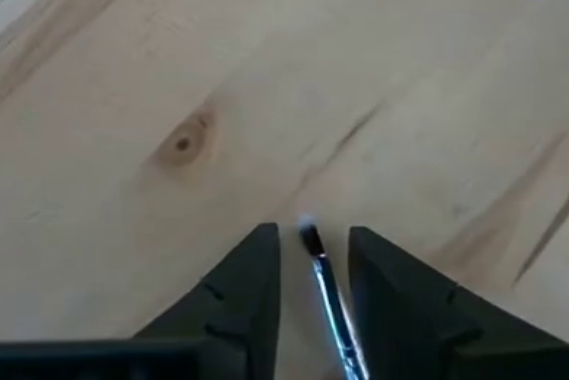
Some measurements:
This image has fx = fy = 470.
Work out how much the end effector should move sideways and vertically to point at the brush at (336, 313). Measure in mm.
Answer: Right 4 millimetres; down 15 millimetres
